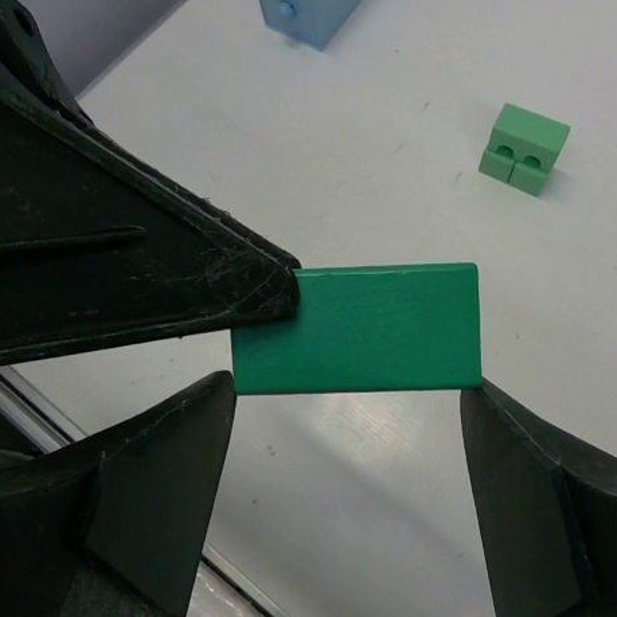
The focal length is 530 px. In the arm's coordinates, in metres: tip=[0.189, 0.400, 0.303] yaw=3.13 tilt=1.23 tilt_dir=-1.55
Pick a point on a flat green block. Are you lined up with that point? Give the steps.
Flat green block: at (354, 330)
Where the gripper would land, going straight down: (344, 386)
Offset right in the picture ~ 0.006 m
Offset up in the picture ~ 0.007 m
Picture right, in the arm's axes = (cos(yaw), sin(yaw)) = (cos(3.13), sin(3.13)) = (-1.000, 0.012)
Picture up, in the arm's axes = (-sin(yaw), cos(yaw)) = (-0.012, -1.000)
Move = offset right * picture right + offset up * picture up = 0.006 * (-1.000, 0.012) + 0.007 * (-0.012, -1.000) = (-0.006, -0.007) m
Goal = tip + move = (0.189, 0.400) + (-0.006, -0.007) = (0.183, 0.393) m
Length of the move = sqrt((-0.006)**2 + (-0.007)**2) = 0.009 m
Lined up (within 0.02 m)? 0.009 < 0.02, so yes
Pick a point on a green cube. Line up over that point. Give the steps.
Green cube: at (524, 148)
Where the gripper would land, going straight down: (344, 386)
Offset right in the picture ~ 0.119 m
Offset up in the picture ~ 0.257 m
Picture right, in the arm's axes = (cos(yaw), sin(yaw)) = (cos(3.13), sin(3.13)) = (-1.000, 0.012)
Picture up, in the arm's axes = (-sin(yaw), cos(yaw)) = (-0.012, -1.000)
Move = offset right * picture right + offset up * picture up = 0.119 * (-1.000, 0.012) + 0.257 * (-0.012, -1.000) = (-0.122, -0.256) m
Goal = tip + move = (0.189, 0.400) + (-0.122, -0.256) = (0.067, 0.144) m
Length of the move = sqrt((-0.122)**2 + (-0.256)**2) = 0.284 m
Already lined up (within 0.02 m)? 0.284 >= 0.02, so no
